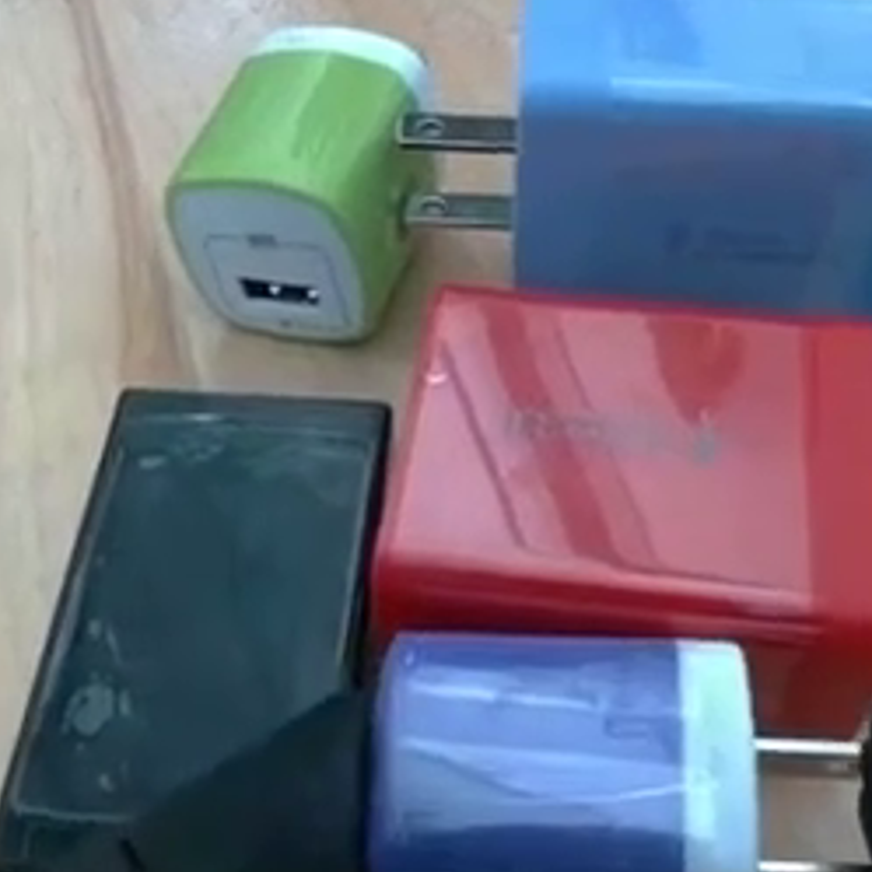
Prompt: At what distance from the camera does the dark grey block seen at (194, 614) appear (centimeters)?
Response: 12.2 cm

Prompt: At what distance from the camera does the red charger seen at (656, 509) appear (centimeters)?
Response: 12.1 cm

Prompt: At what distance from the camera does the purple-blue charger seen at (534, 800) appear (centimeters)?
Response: 10.2 cm

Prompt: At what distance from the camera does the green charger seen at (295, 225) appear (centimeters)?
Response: 14.8 cm

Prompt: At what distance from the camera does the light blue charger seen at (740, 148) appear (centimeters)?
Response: 13.5 cm

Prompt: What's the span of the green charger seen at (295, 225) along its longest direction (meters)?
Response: 0.045 m

